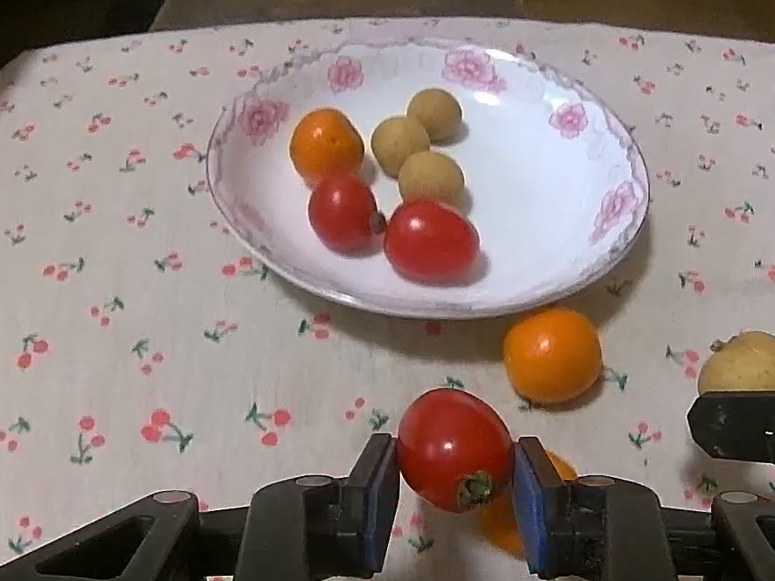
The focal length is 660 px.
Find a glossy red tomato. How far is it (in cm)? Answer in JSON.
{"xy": [452, 446], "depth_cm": 14.6}
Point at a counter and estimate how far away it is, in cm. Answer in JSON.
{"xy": [24, 323], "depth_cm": 22.1}
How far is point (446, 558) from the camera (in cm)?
19.4
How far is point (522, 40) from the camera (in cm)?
38.9
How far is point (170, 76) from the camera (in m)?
0.342
